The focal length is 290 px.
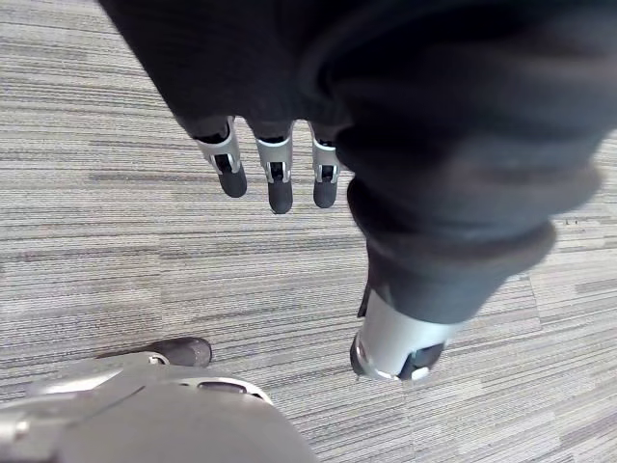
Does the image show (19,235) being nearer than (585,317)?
Yes

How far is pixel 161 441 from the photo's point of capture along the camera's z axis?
5.17 inches

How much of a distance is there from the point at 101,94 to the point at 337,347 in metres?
0.683

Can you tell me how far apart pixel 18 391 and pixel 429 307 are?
66.9cm

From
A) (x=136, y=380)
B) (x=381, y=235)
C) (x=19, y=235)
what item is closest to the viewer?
(x=381, y=235)

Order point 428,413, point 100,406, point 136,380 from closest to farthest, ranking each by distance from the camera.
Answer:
point 100,406 < point 136,380 < point 428,413

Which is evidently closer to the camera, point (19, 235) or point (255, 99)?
point (255, 99)

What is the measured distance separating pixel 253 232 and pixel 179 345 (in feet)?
0.801

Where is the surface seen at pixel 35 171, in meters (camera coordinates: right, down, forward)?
(-0.494, -0.123, 0.508)

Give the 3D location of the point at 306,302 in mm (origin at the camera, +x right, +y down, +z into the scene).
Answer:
(-21, 127, 604)

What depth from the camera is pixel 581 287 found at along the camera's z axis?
2.824 ft

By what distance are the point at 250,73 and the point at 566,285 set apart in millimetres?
1082

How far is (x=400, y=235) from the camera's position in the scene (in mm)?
70

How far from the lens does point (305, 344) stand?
590 millimetres

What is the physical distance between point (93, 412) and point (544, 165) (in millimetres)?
212

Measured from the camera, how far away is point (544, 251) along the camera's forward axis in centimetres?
7.3

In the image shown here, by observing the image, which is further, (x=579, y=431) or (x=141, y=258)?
(x=579, y=431)

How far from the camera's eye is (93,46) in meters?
0.565

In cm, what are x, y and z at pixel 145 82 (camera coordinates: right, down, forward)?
(-34.2, -31.7, 58.1)

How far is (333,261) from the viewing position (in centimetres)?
63.5

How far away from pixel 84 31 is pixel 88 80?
0.353 feet

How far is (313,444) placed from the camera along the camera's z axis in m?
0.566

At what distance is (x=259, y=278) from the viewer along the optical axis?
58.5cm
